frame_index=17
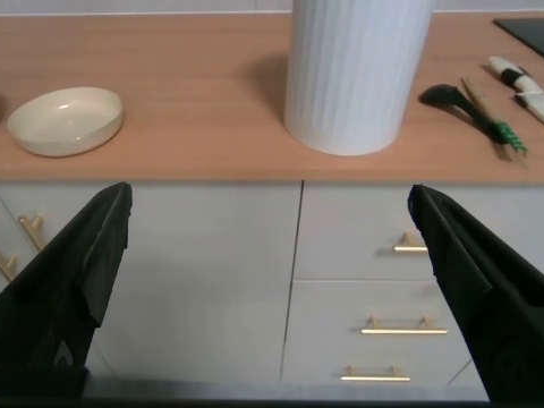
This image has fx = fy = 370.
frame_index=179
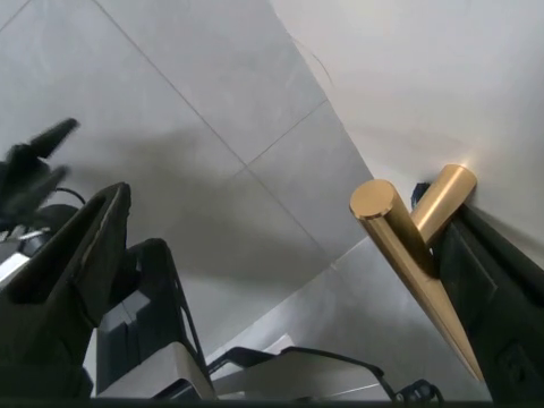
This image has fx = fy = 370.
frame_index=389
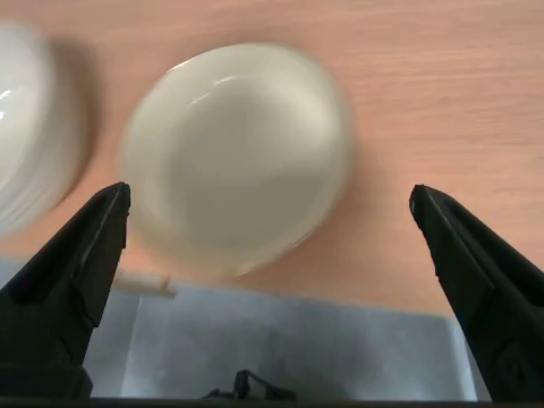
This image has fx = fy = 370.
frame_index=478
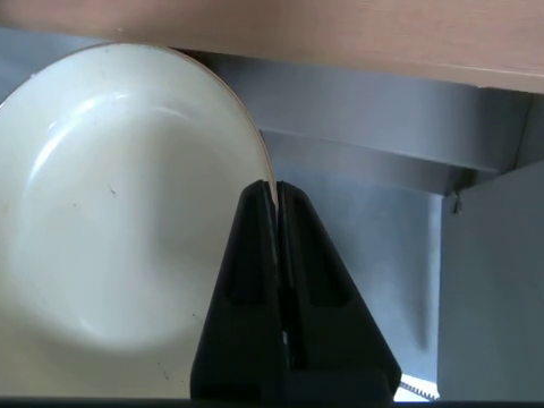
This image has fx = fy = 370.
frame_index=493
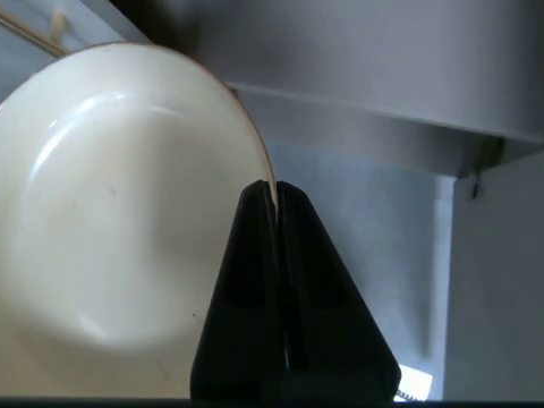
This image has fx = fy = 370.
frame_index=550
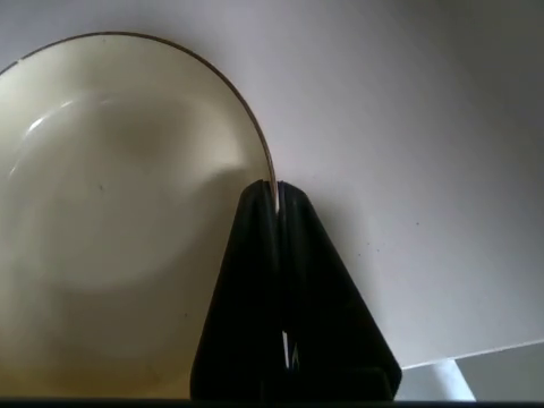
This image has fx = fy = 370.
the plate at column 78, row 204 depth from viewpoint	0.155 m
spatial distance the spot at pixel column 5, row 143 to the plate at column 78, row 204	0.042 m
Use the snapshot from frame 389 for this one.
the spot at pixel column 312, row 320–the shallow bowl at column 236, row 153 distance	0.784 m
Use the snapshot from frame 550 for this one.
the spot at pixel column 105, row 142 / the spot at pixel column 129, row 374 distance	0.096 m
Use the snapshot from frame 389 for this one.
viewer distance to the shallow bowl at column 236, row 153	0.250 m
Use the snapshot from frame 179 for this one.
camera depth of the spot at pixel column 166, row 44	0.529 m
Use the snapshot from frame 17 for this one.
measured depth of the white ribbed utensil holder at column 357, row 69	0.334 m
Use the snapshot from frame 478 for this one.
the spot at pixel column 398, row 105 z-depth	0.527 m
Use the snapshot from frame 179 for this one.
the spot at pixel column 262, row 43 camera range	0.569 m
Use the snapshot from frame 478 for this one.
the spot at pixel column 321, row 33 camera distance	0.197 m
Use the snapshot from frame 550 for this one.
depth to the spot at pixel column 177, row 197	0.152 m
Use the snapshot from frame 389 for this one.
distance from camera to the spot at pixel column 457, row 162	0.218 m
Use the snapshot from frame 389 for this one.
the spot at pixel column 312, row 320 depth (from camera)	0.951 m
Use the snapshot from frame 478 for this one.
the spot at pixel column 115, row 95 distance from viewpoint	0.170 m
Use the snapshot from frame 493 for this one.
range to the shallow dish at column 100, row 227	0.182 m
